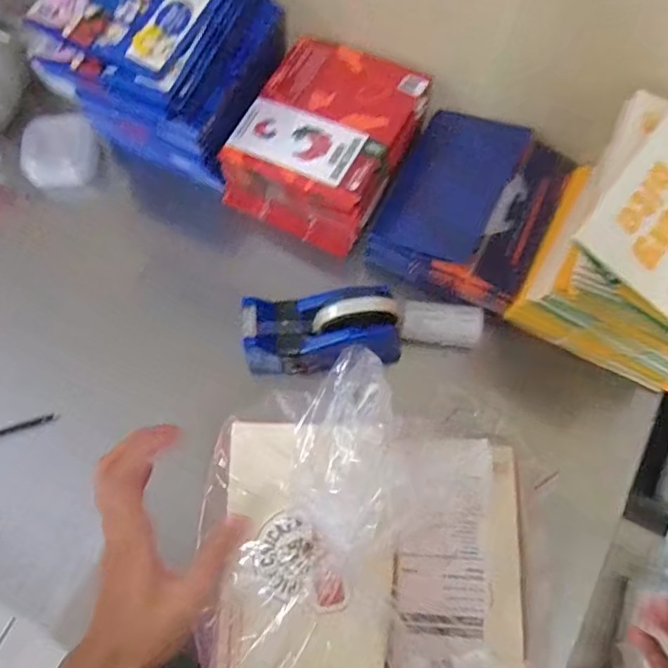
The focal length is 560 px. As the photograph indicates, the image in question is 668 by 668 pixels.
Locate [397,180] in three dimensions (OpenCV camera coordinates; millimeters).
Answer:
(72, -173, 636)

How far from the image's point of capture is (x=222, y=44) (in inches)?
21.58

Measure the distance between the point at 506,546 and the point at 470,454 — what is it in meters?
0.078

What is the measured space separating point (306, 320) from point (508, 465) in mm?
234

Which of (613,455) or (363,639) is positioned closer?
(363,639)

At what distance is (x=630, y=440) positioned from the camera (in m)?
0.575

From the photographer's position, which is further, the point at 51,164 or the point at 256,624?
the point at 51,164

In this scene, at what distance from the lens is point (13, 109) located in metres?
0.675

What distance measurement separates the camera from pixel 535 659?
53.5 centimetres

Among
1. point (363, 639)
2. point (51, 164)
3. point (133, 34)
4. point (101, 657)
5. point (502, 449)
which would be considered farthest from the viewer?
point (51, 164)

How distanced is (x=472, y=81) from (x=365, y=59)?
4.56 inches

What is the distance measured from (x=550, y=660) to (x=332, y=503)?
13.21 inches

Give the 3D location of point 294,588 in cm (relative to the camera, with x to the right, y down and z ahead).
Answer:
(-2.6, 16.9, 37.4)

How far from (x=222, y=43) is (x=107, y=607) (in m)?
0.493

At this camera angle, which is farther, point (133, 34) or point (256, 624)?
point (133, 34)

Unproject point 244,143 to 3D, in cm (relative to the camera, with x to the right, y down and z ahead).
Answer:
(-9.3, -19.7, 58.3)

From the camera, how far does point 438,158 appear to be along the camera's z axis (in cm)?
62.5

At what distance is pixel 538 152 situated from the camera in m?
0.591

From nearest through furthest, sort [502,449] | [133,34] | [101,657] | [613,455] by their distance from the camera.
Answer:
[101,657], [502,449], [133,34], [613,455]

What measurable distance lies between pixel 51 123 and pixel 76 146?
35mm

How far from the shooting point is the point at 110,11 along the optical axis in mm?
522

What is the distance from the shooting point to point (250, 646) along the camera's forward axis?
0.367m

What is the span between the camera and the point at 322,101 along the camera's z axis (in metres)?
0.589
